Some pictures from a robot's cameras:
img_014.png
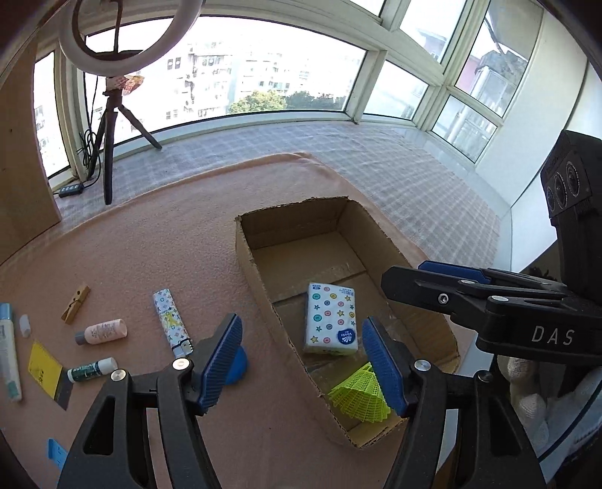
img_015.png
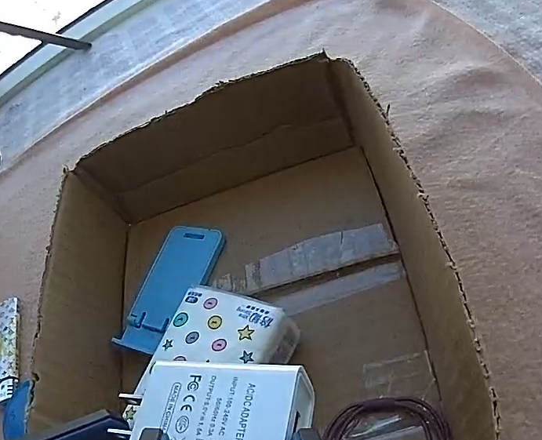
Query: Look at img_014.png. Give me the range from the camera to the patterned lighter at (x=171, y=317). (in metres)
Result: 0.209
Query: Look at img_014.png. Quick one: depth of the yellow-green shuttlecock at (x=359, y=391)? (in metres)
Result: 0.165
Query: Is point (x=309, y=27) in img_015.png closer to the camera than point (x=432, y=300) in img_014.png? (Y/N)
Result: N
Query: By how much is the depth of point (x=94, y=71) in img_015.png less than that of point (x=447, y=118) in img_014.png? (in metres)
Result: 0.554
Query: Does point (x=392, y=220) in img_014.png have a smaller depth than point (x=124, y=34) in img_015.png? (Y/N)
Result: Y
